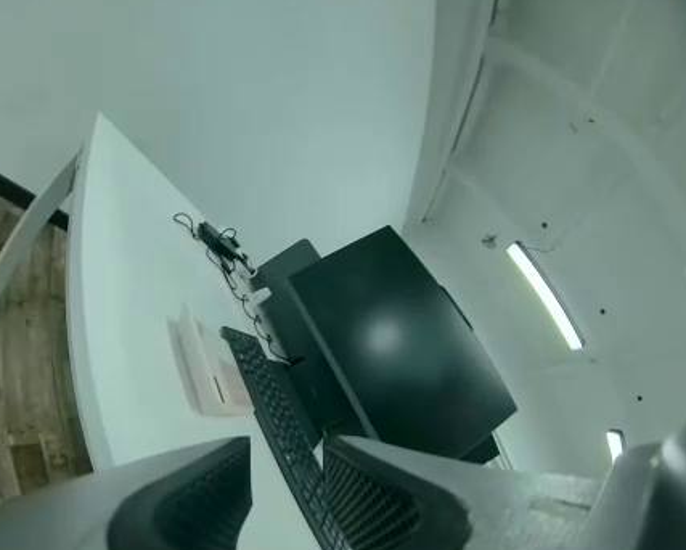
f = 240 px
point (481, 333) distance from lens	113.4 in
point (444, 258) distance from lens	133.0 in
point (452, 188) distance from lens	124.2 in
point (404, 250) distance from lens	24.3 in
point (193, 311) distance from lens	11.9 in
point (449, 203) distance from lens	130.9 in
